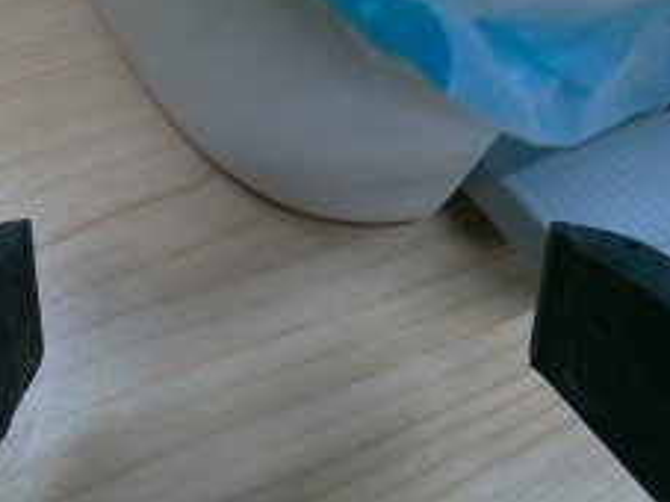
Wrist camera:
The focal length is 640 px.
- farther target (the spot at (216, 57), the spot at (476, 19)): The spot at (216, 57)
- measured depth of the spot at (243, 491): 11.5 centimetres
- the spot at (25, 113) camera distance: 14.3 centimetres
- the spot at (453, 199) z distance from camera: 15.9 centimetres
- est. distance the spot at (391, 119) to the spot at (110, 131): 7.4 centimetres
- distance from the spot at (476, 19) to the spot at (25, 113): 10.9 centimetres
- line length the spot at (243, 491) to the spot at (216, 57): 7.9 centimetres
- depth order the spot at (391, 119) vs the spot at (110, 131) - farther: The spot at (110, 131)
